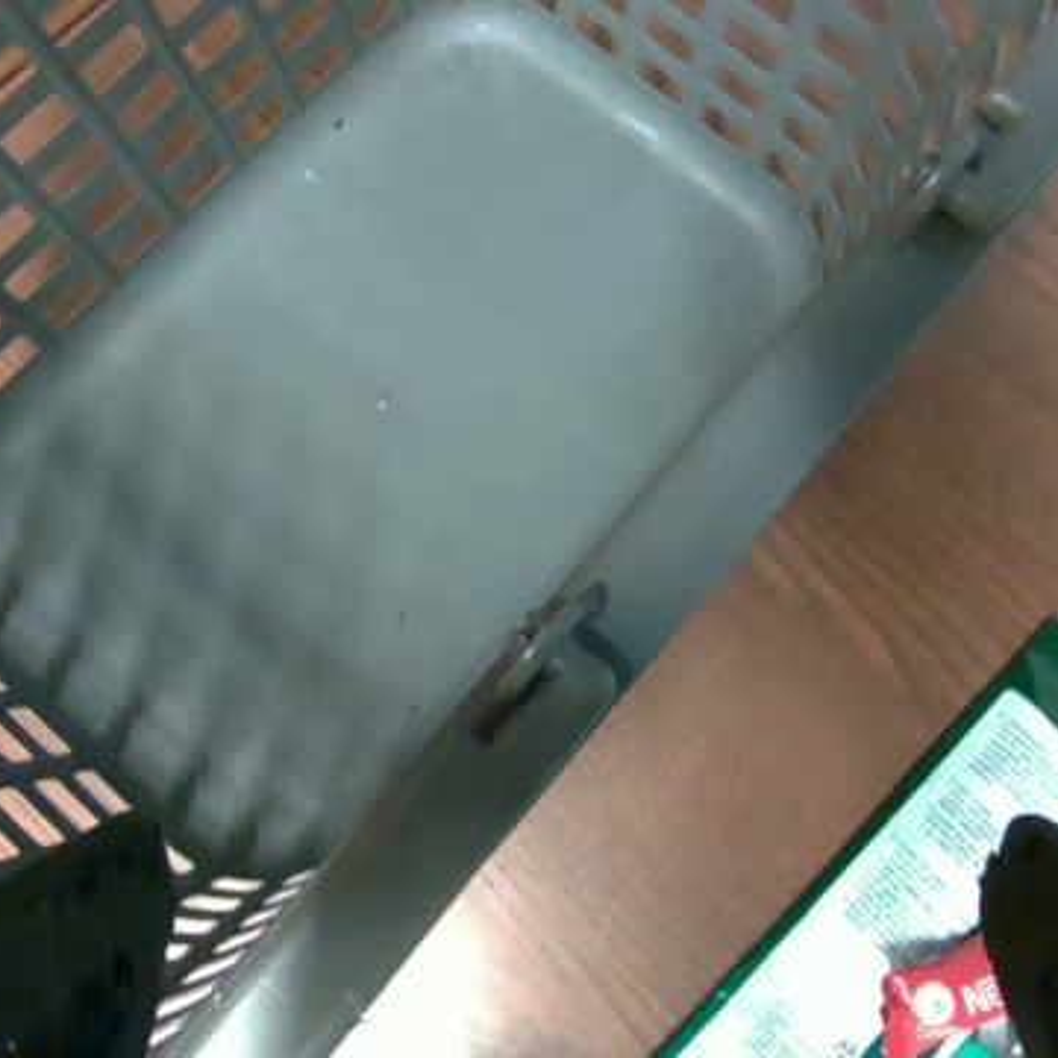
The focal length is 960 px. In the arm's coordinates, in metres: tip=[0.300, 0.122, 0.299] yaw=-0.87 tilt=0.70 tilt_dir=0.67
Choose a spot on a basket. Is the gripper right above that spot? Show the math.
Basket: at (362, 442)
Where the gripper would land: (546, 789)
Error right in the picture ≈ -0.081 m
Error up in the picture ≈ 0.144 m
Picture right, in the arm's axes = (cos(yaw), sin(yaw)) = (cos(-0.87), sin(-0.87)) = (0.645, -0.764)
Picture up, in the arm's axes = (-sin(yaw), cos(yaw)) = (0.764, 0.645)
Move = error right * picture right + error up * picture up = -0.081 * (0.645, -0.764) + 0.144 * (0.764, 0.645) = (0.058, 0.155) m
Goal = tip + move = (0.300, 0.122) + (0.058, 0.155) = (0.358, 0.277) m
Distance to move = sqrt(0.058^2 + 0.155^2) = 0.165 m
Lined up (within 0.02 m)? 0.165 >= 0.02, so no
